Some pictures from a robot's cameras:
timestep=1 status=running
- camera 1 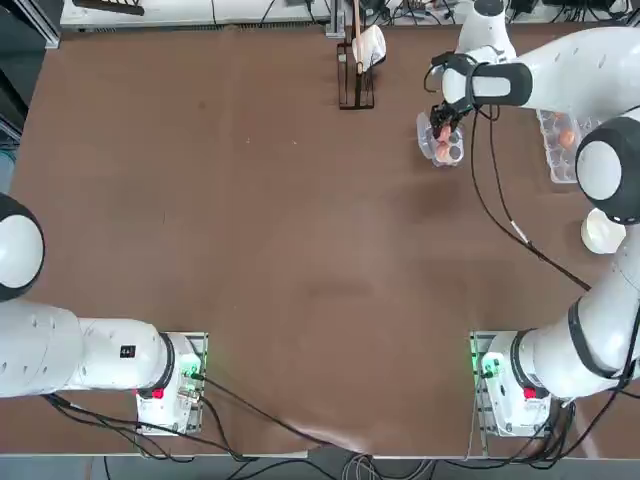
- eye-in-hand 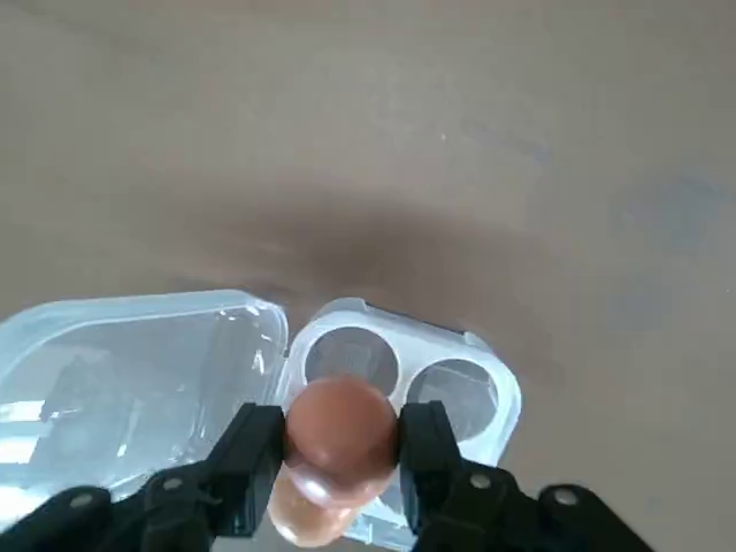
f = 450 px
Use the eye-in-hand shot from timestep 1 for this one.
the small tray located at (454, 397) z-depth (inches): 8.8
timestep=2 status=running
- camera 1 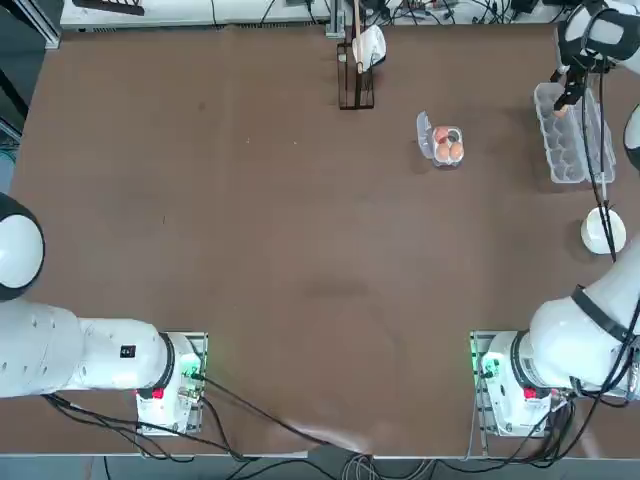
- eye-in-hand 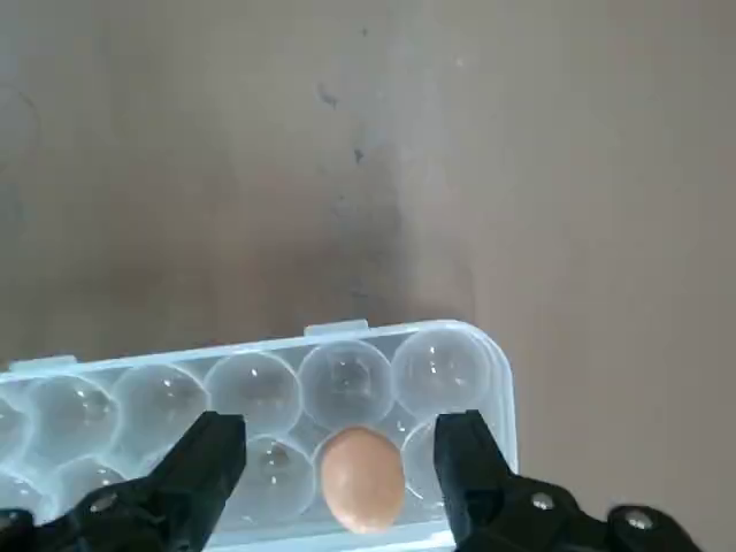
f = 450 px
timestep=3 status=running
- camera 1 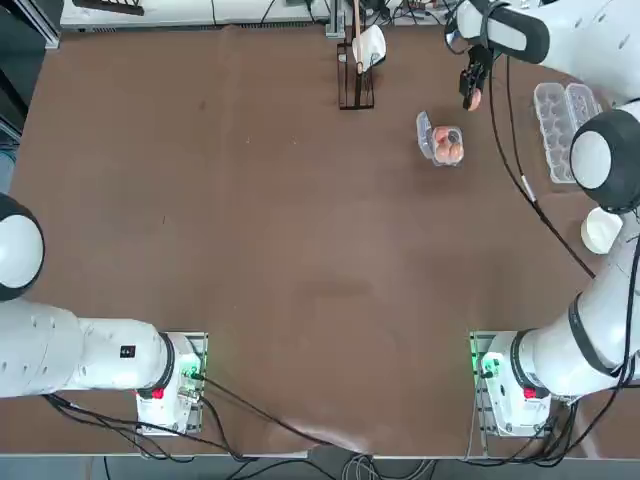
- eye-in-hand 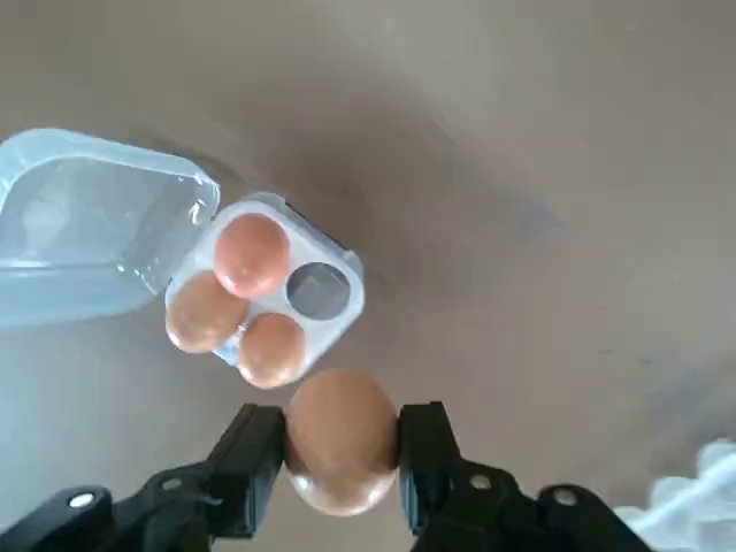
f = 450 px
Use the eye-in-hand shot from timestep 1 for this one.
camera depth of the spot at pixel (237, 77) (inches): 7.7
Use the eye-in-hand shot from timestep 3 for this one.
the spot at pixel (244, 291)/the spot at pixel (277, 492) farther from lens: spot at pixel (277, 492)
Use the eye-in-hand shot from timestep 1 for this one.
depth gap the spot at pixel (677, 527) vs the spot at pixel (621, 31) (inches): 2.1
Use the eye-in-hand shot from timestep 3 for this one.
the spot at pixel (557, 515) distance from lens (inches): 3.3
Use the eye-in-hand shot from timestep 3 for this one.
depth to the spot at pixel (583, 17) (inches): 9.3
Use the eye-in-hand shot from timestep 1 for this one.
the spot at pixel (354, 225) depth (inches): 8.3
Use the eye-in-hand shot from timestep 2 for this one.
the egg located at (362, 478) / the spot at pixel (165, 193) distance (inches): 7.0
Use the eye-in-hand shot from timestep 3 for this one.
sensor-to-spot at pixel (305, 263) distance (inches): 10.6
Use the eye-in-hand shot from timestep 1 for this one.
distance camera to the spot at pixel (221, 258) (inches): 8.4
